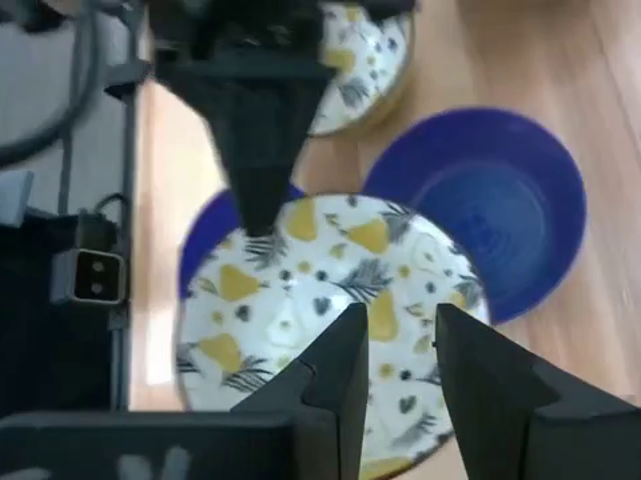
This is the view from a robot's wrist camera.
depth separation the spot at pixel x=598, y=380 to the spot at pixel x=3, y=103 (centimetres): 203.5
distance from camera to the spot at pixel x=290, y=19 (centimetres): 16.1
the spot at pixel x=130, y=324 distance from lens (centimetres): 38.6
d_depth(the spot at pixel x=39, y=82, the spot at pixel x=221, y=183) (centimetres): 177.2
the spot at pixel x=36, y=90 z-depth (centimetres): 213.1
